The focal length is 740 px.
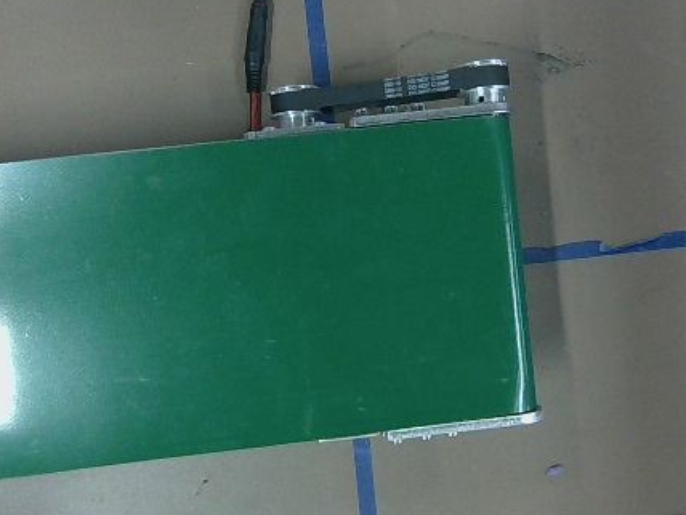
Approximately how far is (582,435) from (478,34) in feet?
0.80

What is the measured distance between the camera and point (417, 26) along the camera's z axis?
42.2cm

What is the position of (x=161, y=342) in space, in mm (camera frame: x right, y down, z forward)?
(-87, 41, 361)

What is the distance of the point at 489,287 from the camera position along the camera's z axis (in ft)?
1.19

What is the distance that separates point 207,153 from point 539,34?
0.21 m

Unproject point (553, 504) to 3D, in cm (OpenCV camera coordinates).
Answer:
(12.6, 14.8, 43.7)

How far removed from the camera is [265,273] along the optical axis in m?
0.36

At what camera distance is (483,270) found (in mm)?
362

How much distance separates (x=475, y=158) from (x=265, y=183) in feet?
0.34

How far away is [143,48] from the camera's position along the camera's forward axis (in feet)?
1.38

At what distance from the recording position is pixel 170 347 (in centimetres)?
36.1

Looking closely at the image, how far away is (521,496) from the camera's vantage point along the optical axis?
436 mm

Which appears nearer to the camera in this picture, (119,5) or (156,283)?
(156,283)

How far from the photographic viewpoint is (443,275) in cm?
36.2

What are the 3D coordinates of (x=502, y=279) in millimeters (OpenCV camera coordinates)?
(79, 11, 362)

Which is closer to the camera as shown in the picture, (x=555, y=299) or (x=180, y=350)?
(x=180, y=350)

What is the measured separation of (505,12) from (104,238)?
25.4 cm

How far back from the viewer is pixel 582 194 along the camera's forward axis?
429 millimetres

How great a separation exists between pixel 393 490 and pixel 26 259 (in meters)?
0.24

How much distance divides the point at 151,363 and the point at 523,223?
0.722ft
